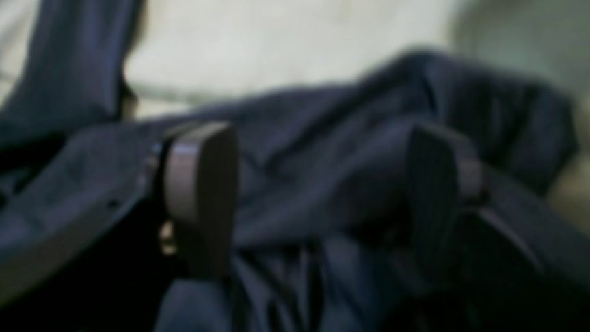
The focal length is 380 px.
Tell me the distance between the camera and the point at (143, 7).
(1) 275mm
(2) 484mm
1
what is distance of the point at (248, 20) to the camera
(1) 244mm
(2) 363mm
1
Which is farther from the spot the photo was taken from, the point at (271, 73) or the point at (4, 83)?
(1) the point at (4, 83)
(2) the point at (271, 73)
1
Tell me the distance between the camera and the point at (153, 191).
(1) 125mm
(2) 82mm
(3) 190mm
2
